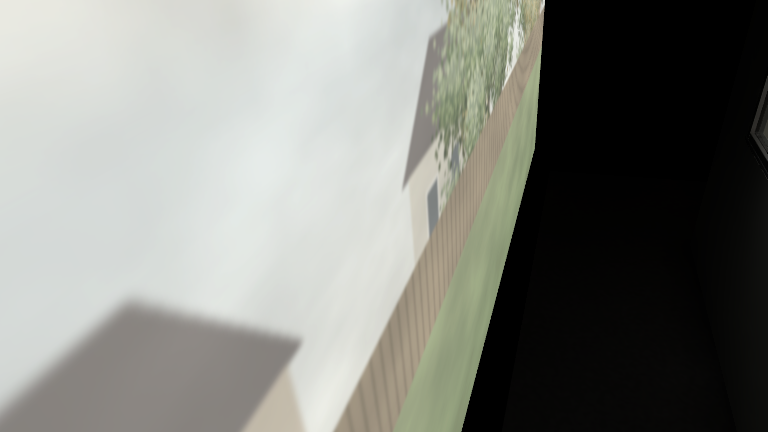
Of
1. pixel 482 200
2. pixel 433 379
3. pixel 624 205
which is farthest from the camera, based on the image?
pixel 624 205

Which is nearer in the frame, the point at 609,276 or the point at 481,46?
the point at 481,46

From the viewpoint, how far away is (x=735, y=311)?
3277mm

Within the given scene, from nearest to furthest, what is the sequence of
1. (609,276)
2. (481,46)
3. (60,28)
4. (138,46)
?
(60,28), (138,46), (481,46), (609,276)

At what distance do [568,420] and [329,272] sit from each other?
106.55 inches

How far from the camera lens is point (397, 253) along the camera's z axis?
1621 millimetres

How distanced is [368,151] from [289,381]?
0.595 meters

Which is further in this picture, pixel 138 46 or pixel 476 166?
pixel 476 166

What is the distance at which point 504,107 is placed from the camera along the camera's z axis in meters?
3.636

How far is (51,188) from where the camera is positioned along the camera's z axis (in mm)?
513

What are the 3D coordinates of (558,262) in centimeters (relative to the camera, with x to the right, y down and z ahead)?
(160.1, 42.7, 459.9)

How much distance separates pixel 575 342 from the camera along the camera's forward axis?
376.2cm

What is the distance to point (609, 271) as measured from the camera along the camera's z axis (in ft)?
14.518

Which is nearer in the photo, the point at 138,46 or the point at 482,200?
the point at 138,46

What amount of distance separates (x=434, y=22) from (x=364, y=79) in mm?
653

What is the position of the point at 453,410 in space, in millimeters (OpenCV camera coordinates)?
(408, 1141, 2941)

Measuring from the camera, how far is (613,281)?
4.308 metres

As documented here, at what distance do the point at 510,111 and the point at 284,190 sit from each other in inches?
132.70

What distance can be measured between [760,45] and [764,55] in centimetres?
14.3

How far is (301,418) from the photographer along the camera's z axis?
1099 millimetres

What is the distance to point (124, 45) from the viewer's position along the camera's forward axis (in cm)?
57.7

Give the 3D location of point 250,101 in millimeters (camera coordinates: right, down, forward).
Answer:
(-216, -185, 810)

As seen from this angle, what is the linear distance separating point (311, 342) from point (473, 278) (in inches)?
84.43
